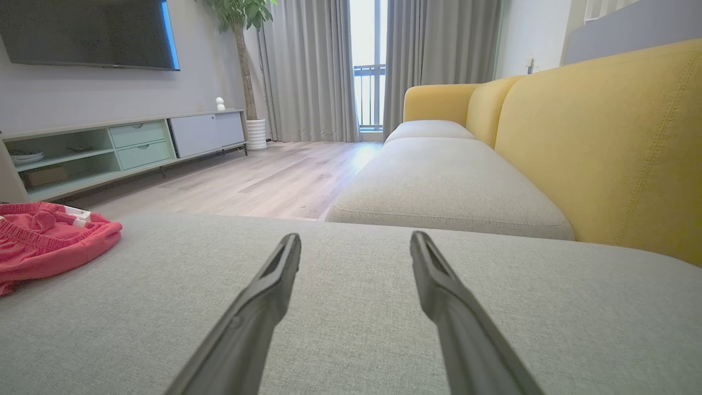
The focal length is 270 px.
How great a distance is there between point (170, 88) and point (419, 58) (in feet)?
8.868

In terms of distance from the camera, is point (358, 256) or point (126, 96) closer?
point (358, 256)

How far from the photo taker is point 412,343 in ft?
0.753

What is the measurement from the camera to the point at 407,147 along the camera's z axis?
3.923 feet

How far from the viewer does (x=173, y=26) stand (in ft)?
7.881

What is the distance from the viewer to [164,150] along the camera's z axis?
2.102 metres

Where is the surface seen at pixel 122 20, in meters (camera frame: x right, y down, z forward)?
(-1.700, -1.485, 1.902)

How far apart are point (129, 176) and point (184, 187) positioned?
59.5 centimetres

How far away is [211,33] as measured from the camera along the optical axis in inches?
112.05

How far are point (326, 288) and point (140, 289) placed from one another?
0.726 ft

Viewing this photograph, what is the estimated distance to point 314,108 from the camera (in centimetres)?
376.3

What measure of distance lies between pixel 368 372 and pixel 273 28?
433.2 centimetres

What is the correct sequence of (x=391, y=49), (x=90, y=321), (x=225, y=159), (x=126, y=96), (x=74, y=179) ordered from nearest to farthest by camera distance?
(x=90, y=321) < (x=74, y=179) < (x=126, y=96) < (x=225, y=159) < (x=391, y=49)

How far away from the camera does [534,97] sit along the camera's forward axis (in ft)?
3.127

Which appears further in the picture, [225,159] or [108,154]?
[225,159]

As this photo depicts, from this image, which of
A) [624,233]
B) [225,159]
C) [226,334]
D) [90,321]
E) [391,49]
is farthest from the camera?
[391,49]

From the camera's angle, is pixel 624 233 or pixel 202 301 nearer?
pixel 202 301

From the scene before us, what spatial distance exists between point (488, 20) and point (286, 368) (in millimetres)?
3885

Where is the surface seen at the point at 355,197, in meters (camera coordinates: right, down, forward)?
(0.011, -0.056, 0.684)

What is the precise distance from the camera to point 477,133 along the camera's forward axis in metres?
1.818

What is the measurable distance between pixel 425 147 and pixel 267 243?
0.945m

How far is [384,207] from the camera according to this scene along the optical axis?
635mm

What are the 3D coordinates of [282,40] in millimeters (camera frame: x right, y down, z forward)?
(-905, -2361, 3526)
